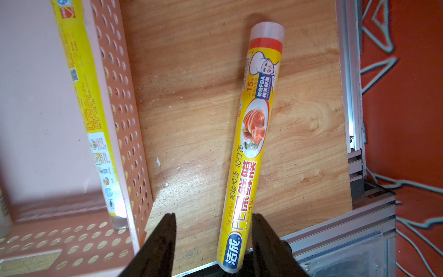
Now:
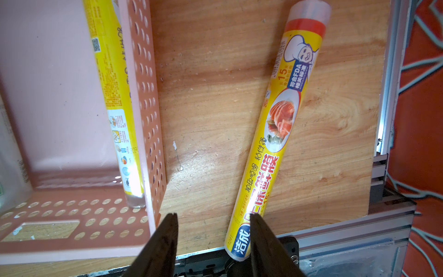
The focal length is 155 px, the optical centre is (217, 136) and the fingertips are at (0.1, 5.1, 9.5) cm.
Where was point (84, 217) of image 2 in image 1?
[67, 245]
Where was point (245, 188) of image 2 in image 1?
[229, 196]
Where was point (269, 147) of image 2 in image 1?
[246, 154]
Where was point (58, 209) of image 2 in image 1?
[39, 240]
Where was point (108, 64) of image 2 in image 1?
[86, 91]
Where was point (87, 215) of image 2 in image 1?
[70, 243]
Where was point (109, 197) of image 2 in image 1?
[94, 222]
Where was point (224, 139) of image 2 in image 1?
[205, 151]
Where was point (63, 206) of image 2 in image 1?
[45, 237]
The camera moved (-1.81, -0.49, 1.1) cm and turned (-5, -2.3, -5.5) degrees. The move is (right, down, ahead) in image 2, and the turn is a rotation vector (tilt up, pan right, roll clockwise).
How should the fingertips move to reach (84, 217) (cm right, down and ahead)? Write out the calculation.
In image 1: (67, 245)
Lens distortion: small
Corrected for the turn = (67, 245) rotated by (5, 2.3, 5.5) degrees = (77, 209)
Disparity in y = 209 - 217 = -8 px, too small to triangulate
Depth ≈ 17.7 cm
Right of the camera ≈ -15.2 cm
Down from the camera ≈ 8.7 cm
Offset = (right, down, depth) - fingertips = (-15.2, 8.7, 17.7) - (0.1, 5.1, 9.5) = (-15.3, 3.6, 8.2) cm
If I closed now, would that point be between the fingertips? no
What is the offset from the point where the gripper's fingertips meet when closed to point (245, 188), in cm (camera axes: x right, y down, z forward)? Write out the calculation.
In image 1: (229, 196)
Lens distortion: small
Corrected for the turn = (229, 196) rotated by (5, 2.3, 5.5) degrees = (230, 182)
Disparity in x = 230 - 245 = -15 px
Pixels from centre = 230 - 217 = 13 px
Depth = (focal length × move right - pixels from centre × move ahead) / disparity = (155 × (-1.81) - 13 × 1.1) / (-15) = (-280.55 - 14.3) / (-15) = -294.85 / (-15) = 19.7 cm
Right of the camera ≈ 3.5 cm
Down from the camera ≈ 6.2 cm
Offset = (right, down, depth) - fingertips = (3.5, 6.2, 19.7) - (0.1, 5.1, 9.5) = (3.4, 1.1, 10.2) cm
If I closed now, would that point be between the fingertips? no
